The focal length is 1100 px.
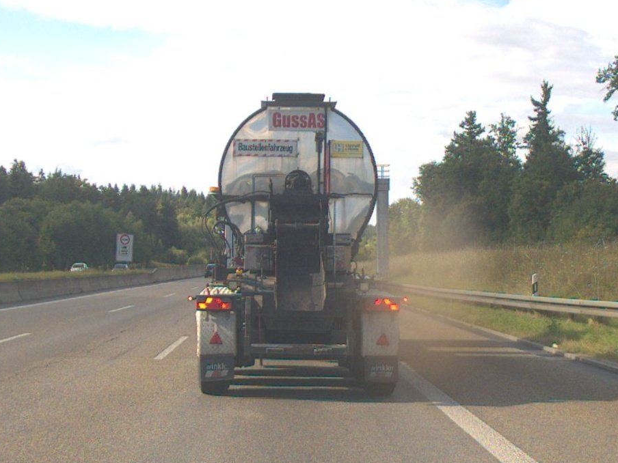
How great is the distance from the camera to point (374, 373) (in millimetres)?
12904

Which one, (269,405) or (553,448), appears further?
(269,405)

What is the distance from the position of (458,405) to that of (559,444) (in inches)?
109

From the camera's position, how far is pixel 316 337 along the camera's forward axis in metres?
15.0

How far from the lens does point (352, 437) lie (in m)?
10.1

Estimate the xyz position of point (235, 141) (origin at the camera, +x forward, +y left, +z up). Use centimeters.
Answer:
(1349, 90, 105)

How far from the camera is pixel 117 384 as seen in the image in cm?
1437

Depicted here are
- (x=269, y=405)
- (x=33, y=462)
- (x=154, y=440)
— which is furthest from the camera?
(x=269, y=405)

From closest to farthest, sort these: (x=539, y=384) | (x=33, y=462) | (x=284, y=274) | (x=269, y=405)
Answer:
(x=33, y=462) → (x=269, y=405) → (x=284, y=274) → (x=539, y=384)

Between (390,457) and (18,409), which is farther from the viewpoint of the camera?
(18,409)

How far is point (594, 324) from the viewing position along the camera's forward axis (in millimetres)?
24116

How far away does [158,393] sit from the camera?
13.1m

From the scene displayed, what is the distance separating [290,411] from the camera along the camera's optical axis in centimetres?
1190

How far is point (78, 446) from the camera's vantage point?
31.1ft

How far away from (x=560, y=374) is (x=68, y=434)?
8.59m

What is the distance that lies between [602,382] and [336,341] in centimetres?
441

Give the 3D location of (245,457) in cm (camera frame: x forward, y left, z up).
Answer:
(896, 52, -176)

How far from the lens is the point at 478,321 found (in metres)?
30.1

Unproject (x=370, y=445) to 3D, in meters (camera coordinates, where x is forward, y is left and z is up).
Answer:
(9.62, -0.54, -1.79)

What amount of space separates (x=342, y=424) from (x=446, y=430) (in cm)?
107

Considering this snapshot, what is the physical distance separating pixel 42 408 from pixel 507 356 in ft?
33.6

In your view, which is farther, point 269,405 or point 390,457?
point 269,405

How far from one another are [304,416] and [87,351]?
9348mm
